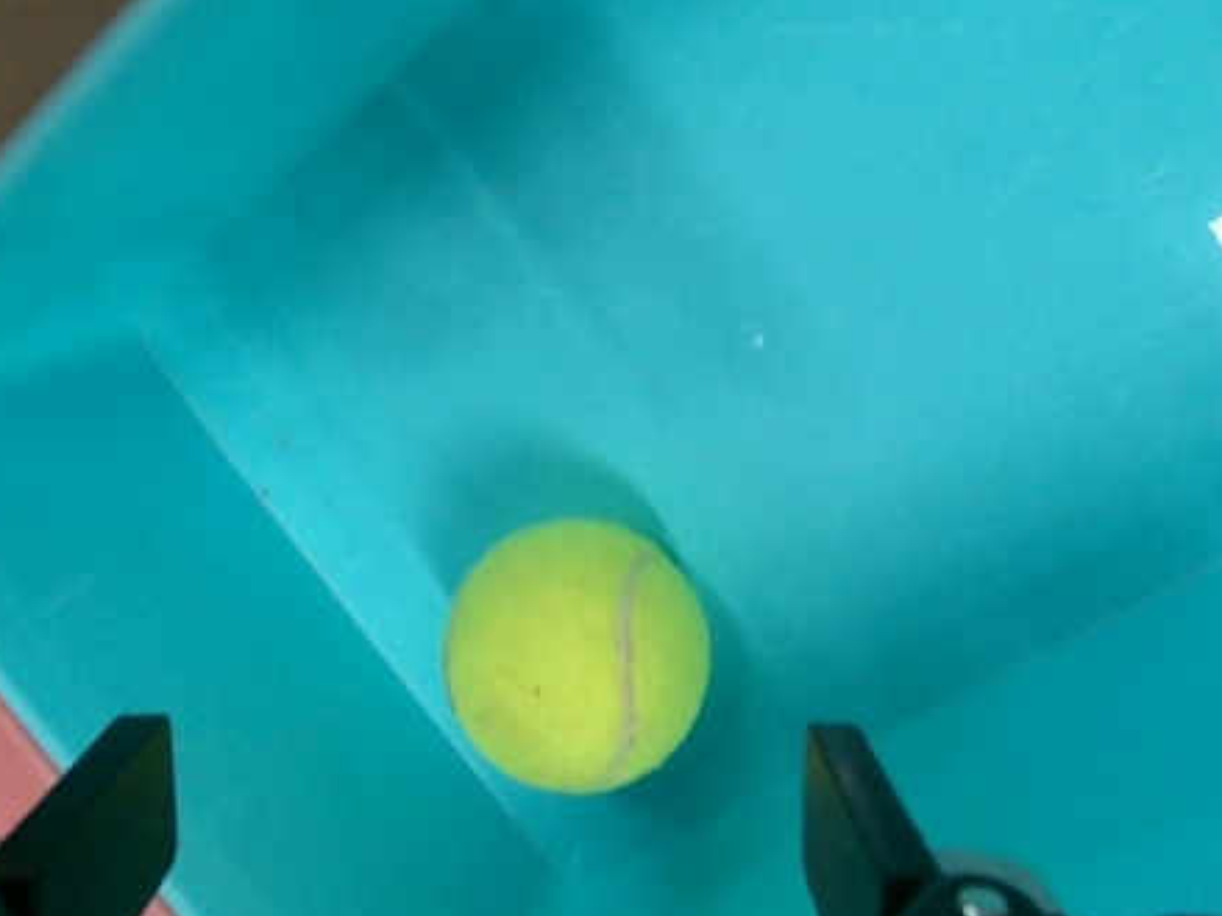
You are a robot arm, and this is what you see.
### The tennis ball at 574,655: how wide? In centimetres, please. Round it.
The breadth of the tennis ball at 574,655 is about 6 centimetres.

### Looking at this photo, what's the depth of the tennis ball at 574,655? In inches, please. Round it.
Looking through the camera, the tennis ball at 574,655 is about 10 inches away.

